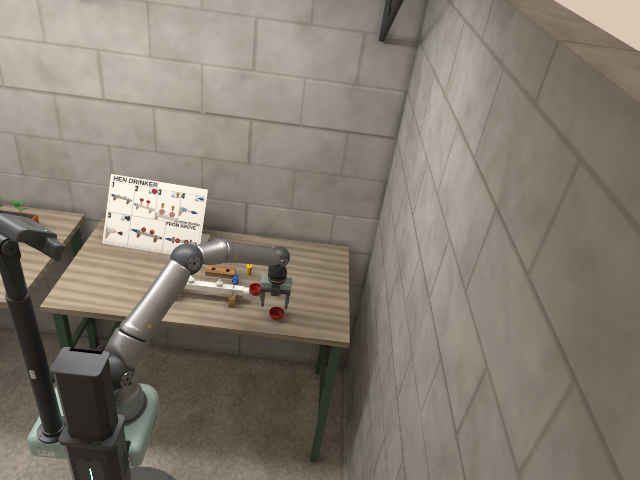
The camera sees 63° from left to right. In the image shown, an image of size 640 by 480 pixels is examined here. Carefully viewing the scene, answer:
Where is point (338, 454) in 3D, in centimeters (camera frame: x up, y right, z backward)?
(-102.9, 8.9, -252.7)

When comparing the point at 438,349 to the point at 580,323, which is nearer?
the point at 580,323

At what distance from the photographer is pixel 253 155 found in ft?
7.375

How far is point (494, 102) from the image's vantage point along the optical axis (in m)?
1.043

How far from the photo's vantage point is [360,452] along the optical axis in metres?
2.130

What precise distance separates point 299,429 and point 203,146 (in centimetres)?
144.3

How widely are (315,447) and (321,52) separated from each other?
1.711 m

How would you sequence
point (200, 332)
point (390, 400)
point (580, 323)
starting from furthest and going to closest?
point (200, 332)
point (390, 400)
point (580, 323)

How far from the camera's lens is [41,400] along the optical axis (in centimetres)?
141.9

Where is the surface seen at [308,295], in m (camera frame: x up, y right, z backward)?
(-0.228, -0.047, -2.165)

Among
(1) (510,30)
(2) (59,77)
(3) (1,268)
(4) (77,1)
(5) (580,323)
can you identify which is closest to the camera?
(5) (580,323)

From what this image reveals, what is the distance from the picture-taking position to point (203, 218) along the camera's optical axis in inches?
88.51

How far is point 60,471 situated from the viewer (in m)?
2.294

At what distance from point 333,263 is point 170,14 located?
119.5cm

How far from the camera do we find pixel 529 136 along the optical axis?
0.855 m

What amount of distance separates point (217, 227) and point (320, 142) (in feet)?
2.135

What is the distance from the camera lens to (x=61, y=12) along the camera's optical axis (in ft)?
6.389

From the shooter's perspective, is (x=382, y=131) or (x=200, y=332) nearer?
(x=382, y=131)

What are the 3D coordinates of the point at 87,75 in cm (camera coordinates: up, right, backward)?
(64.9, -91.7, -207.8)

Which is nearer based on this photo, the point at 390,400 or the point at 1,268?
the point at 1,268

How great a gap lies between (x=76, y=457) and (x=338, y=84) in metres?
1.537

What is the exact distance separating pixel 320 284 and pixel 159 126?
3.086 feet

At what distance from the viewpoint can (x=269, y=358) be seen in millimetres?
2957
